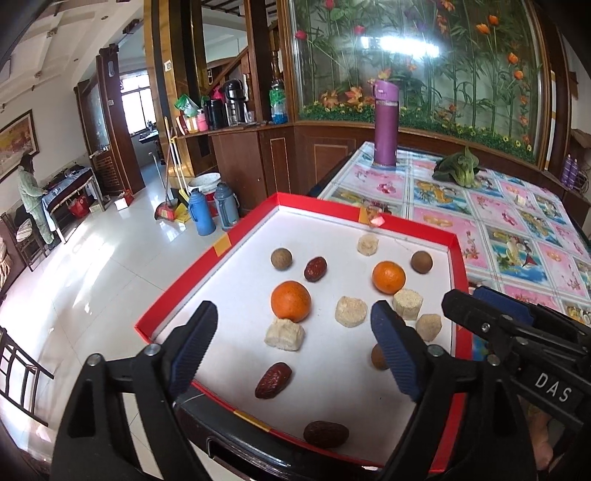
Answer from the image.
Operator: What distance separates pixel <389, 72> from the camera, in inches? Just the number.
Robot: 39
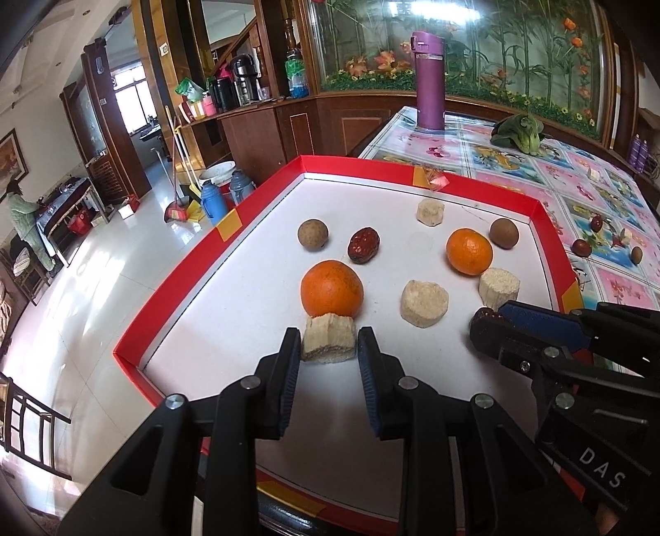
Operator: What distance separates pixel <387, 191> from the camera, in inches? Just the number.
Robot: 10
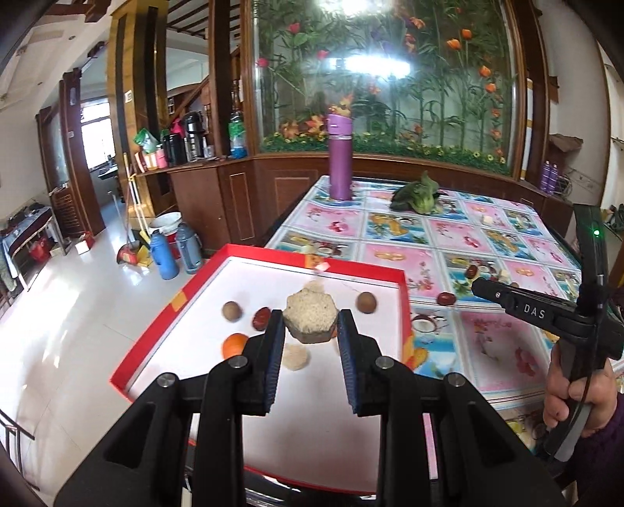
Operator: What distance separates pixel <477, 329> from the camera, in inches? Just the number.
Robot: 10
